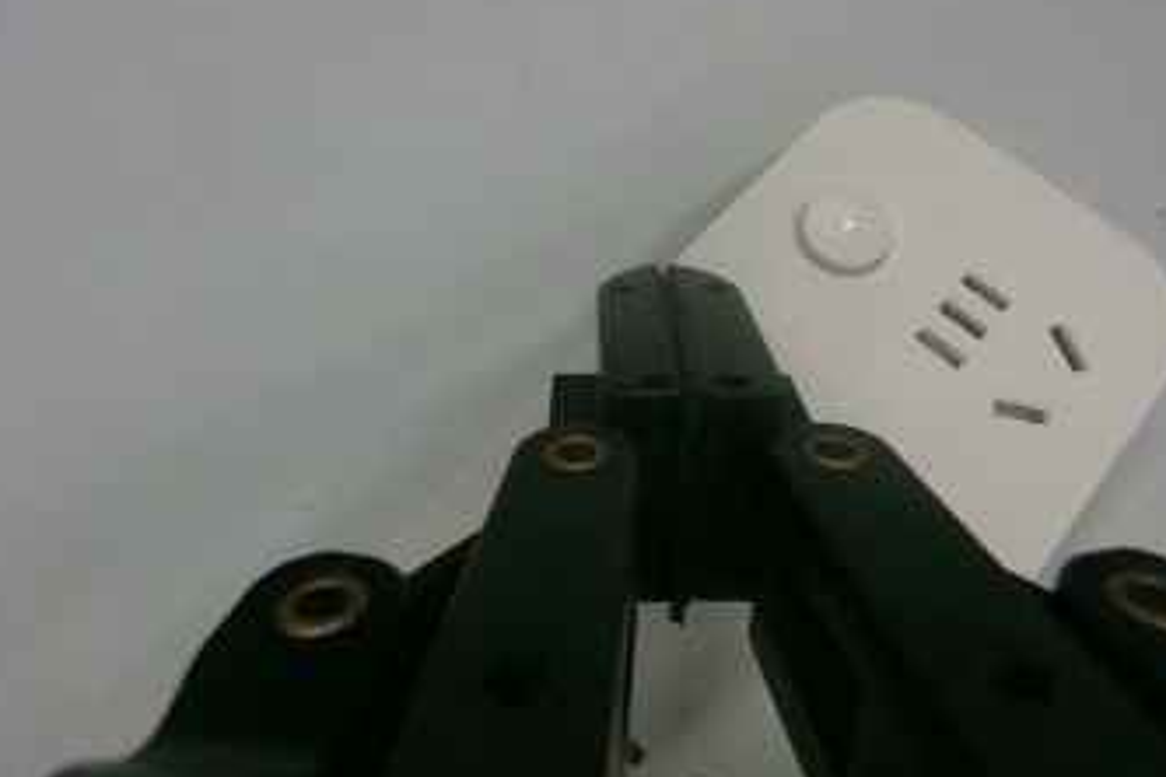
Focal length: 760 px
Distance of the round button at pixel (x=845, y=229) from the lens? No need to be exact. About 12 cm
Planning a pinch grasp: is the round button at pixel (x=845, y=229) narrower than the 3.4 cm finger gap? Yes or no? Yes
